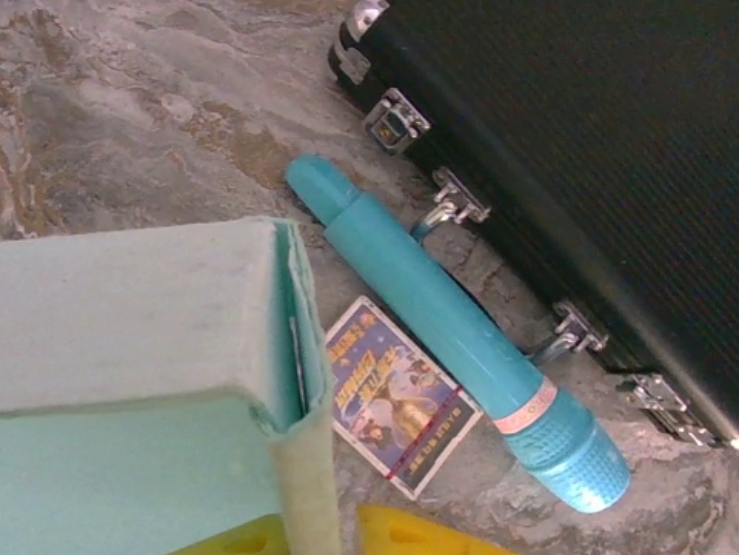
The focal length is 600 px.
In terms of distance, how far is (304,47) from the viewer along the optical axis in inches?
13.11

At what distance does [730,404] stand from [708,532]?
0.113m

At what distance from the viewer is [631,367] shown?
32.5 cm

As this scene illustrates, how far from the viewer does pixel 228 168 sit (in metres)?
0.309

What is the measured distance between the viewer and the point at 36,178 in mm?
278

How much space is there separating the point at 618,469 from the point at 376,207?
7.04 inches

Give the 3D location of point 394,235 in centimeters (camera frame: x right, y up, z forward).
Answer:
(1.2, 2.1, 30.0)

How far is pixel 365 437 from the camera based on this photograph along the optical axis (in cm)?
29.1

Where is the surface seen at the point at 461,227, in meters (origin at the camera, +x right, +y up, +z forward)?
(0.051, 0.028, 0.347)

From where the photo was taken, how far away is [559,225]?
0.295 meters

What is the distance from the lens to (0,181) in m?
0.273

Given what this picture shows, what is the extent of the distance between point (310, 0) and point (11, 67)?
15.9 centimetres

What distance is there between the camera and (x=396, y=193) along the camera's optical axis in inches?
13.27

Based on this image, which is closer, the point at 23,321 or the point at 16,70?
the point at 23,321

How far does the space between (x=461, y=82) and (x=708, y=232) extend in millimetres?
150

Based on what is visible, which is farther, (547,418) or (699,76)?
(699,76)

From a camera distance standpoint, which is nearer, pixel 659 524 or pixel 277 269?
pixel 277 269

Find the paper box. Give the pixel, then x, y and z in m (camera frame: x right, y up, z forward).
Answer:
[30, 387], at (-0.032, -0.010, 0.054)
